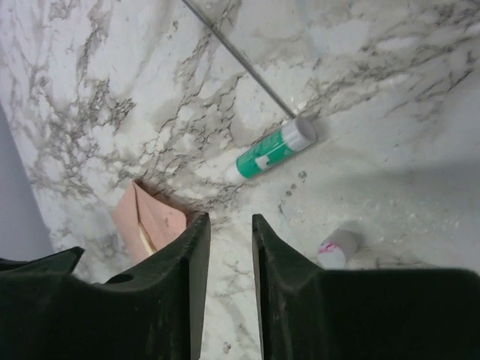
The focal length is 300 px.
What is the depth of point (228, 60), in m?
0.222
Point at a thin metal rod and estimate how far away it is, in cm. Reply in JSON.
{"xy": [226, 43], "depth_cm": 21.9}
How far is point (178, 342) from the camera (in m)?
0.077
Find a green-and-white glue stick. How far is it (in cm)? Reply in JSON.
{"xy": [297, 134], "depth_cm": 18.0}
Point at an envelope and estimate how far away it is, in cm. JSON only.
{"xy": [147, 223], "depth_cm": 36.8}
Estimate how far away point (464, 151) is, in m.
0.144
